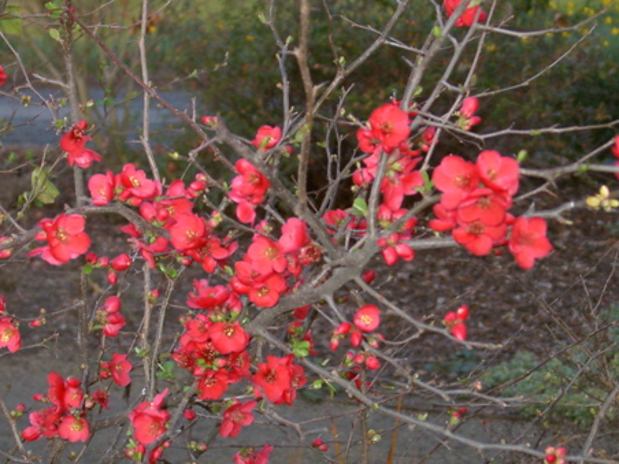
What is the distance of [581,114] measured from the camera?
745cm

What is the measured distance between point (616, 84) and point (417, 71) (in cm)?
652

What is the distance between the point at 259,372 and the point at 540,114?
196 inches

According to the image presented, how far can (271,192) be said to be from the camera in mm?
1743

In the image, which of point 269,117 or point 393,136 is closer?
point 393,136

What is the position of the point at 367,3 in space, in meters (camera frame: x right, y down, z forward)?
(0.40, -1.56, 6.67)

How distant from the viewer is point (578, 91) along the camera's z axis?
24.8ft

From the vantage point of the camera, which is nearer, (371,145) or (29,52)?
(371,145)

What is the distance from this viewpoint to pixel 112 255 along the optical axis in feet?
21.0

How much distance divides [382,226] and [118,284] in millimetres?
935

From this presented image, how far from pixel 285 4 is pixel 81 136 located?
498 centimetres

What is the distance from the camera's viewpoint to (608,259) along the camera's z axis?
20.4ft

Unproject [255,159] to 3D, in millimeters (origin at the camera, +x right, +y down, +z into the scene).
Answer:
(-79, -106, 1426)

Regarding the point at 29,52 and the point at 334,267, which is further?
the point at 29,52

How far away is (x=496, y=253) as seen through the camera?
151cm

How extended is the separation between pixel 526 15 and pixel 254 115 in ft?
6.80

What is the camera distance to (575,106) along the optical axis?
7431 mm

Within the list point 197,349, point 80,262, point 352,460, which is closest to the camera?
point 197,349

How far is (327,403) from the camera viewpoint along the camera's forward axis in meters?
4.35

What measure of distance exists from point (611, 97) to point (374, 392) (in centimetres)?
589

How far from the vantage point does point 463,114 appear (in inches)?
62.7

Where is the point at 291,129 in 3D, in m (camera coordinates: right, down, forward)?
(-0.04, -0.21, 1.99)

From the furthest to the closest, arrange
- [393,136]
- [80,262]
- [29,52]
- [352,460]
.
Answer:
[29,52], [80,262], [352,460], [393,136]
